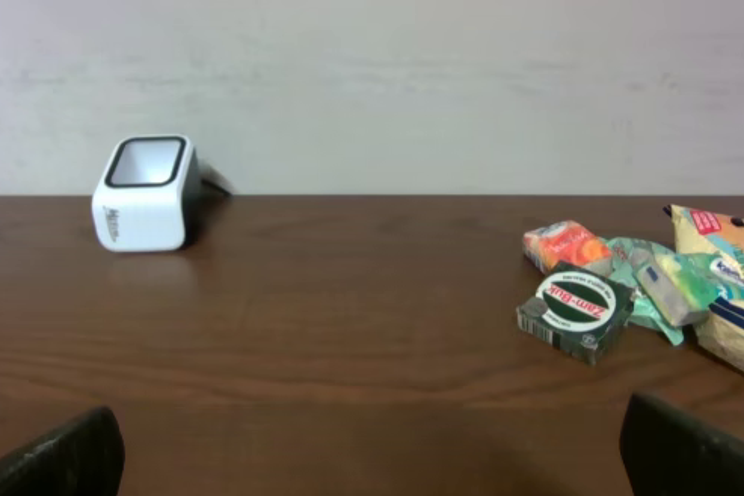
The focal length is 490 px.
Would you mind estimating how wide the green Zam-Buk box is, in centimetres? 6 centimetres
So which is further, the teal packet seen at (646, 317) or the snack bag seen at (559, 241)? the snack bag
